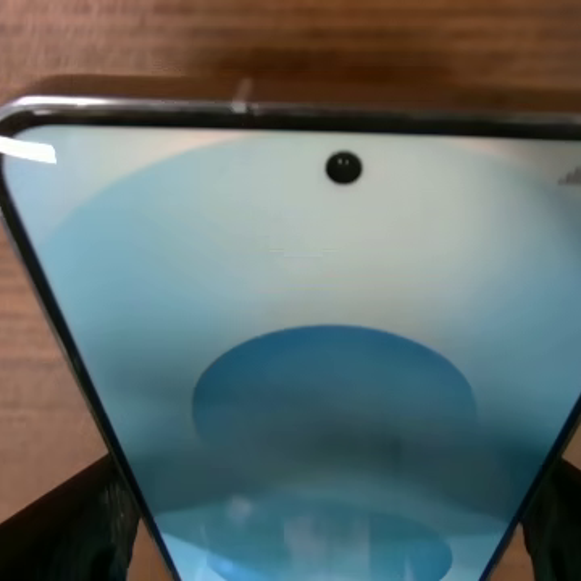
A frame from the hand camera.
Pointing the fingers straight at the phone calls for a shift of 0.1 in right and 1.9 in up.
